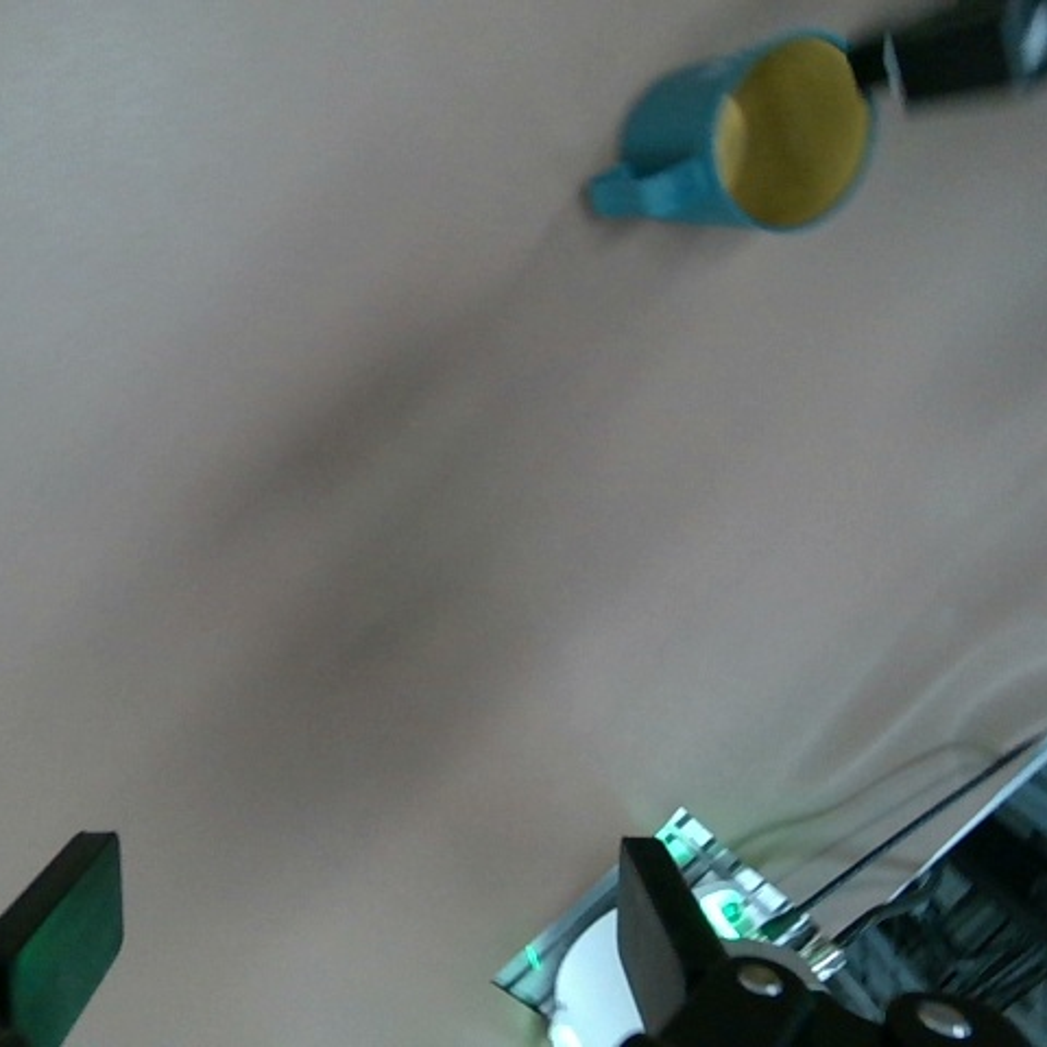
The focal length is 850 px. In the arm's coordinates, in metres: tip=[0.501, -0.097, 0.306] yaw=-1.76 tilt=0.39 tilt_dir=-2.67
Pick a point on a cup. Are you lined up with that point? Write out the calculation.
Cup: pixel (755, 142)
Where the gripper would land: (256, 432)
Gap right in the image ~ 0.261 m
Gap up in the image ~ 0.137 m
Image right, in the arm's axes = (cos(yaw), sin(yaw)) = (cos(-1.76), sin(-1.76)) = (-0.188, -0.982)
Image up, in the arm's axes = (-sin(yaw), cos(yaw)) = (0.982, -0.188)
Move = gap right * image right + gap up * image up = 0.261 * (-0.188, -0.982) + 0.137 * (0.982, -0.188) = (0.085, -0.282) m
Goal = tip + move = (0.501, -0.097) + (0.085, -0.282) = (0.586, -0.379) m
Distance to move = sqrt(0.085**2 + (-0.282)**2) = 0.295 m
Lined up (within 0.02 m)? 0.295 >= 0.02, so no
